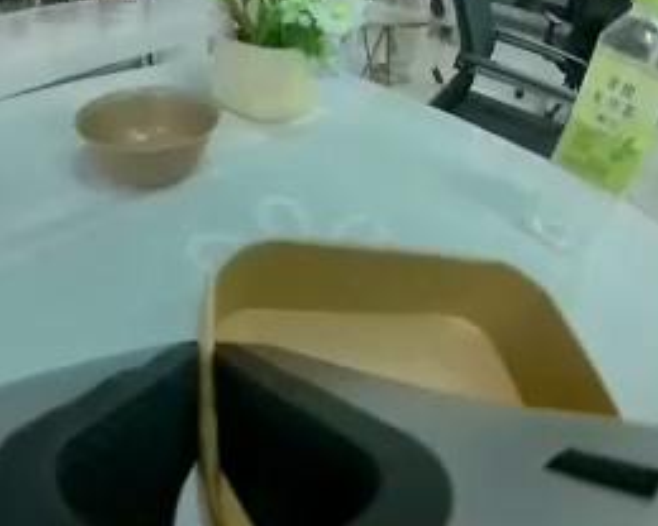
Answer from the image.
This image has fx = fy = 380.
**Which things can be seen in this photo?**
A tan tray, a brown bowl, a potted plant with flowers, a bottle with a green label, a table, an office chair and dark gripper fingers.

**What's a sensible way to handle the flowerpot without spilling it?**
Keep it upright and grip gently

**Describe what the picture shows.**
A gripper with dark fingers holds the edge of a tan tray on a white table, with a bowl, a flowerpot and a bottle nearby and an office chair in the background.

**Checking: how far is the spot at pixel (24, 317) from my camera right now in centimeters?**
16.8 cm

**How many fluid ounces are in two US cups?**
16 fluid ounces

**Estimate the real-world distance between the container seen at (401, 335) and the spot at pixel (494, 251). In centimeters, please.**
16.1 cm

